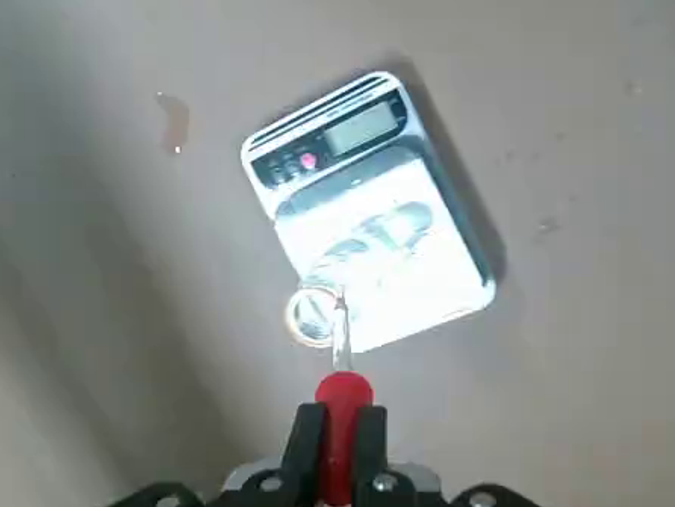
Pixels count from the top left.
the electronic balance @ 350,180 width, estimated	146mm
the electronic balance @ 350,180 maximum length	205mm
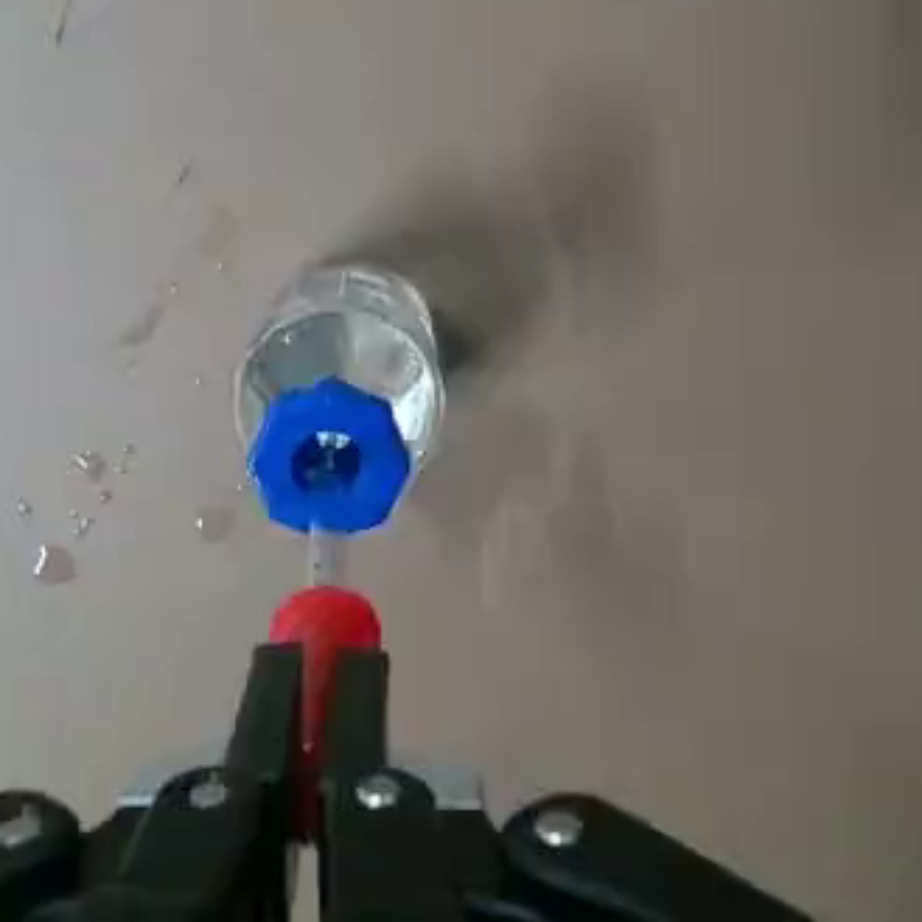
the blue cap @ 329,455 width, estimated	35mm
